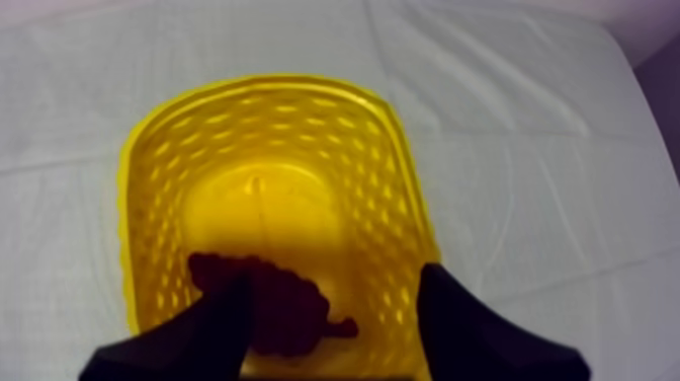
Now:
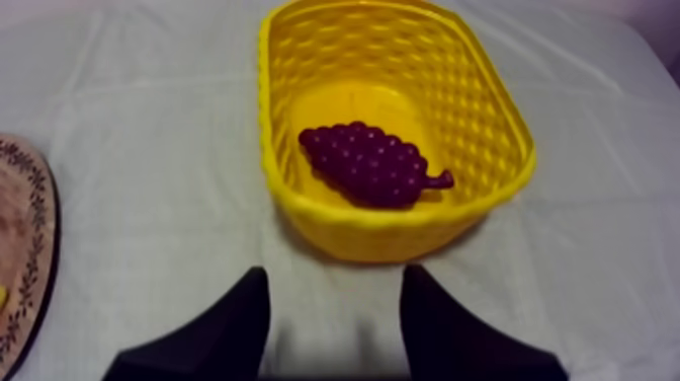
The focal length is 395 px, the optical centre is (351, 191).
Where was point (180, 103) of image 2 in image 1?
[69, 194]
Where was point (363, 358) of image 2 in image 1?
out of view
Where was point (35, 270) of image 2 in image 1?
out of view
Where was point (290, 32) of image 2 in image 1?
[167, 136]
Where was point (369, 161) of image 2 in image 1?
[267, 308]
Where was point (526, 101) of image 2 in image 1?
[471, 165]
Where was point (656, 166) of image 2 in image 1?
[612, 230]
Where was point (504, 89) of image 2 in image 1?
[431, 238]
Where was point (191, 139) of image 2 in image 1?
[85, 245]
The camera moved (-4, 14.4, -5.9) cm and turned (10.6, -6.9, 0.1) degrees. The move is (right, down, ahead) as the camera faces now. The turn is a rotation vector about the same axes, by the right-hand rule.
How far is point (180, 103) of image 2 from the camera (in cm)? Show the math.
Match in image 1: (69, 194)
Lens distortion: too large to triangulate
Estimated depth ~ 36.0 cm
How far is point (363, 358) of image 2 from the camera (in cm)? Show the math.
Match in image 1: out of view, so can't triangulate
Estimated depth ~ 26.3 cm
